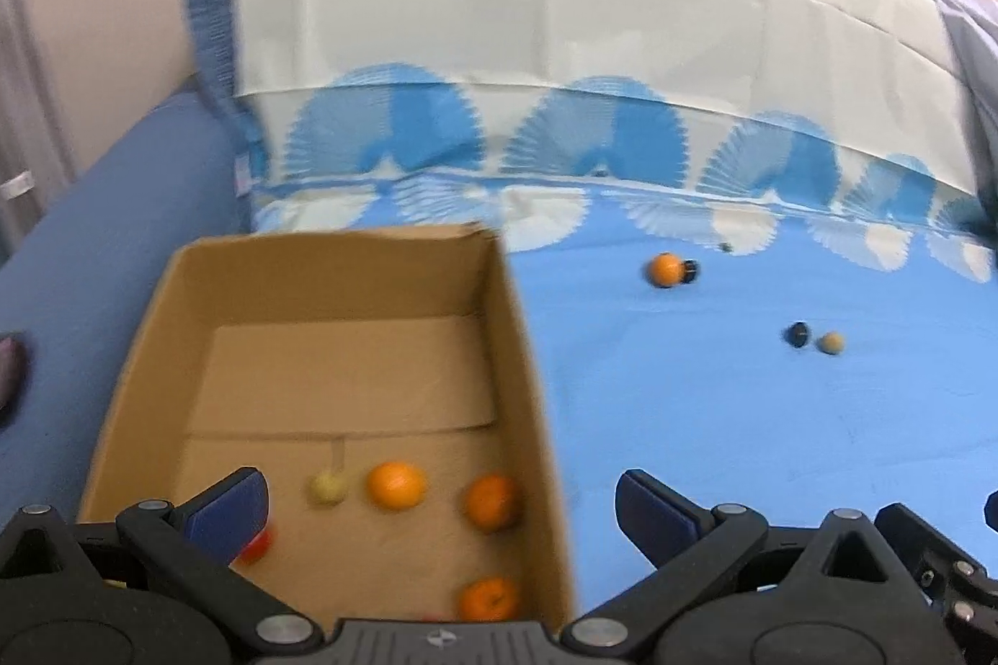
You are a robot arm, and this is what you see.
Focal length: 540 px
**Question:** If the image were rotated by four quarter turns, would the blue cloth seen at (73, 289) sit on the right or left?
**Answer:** Left

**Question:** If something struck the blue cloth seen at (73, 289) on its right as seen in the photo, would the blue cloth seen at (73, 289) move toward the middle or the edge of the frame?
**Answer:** The edge

